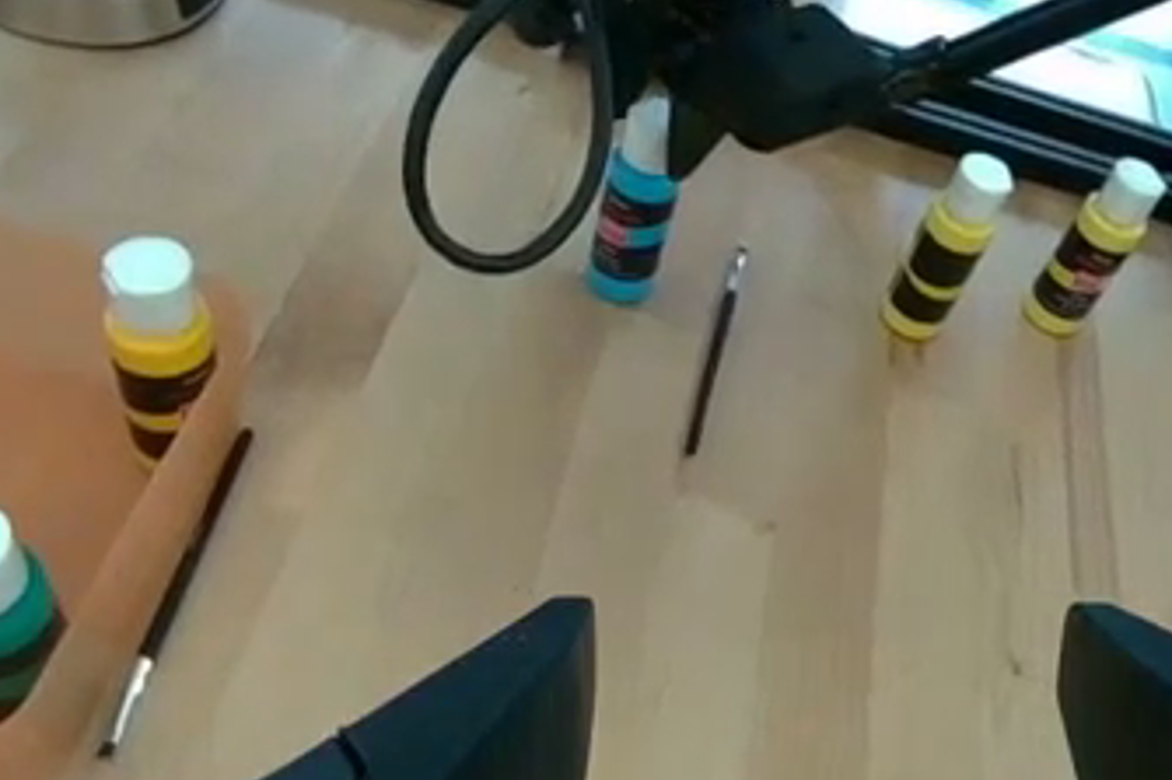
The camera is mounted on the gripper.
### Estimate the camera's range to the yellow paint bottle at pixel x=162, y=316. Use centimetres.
~37.1 centimetres

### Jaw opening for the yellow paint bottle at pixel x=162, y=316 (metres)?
~0.032 metres

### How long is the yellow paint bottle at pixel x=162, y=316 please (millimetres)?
~66 millimetres

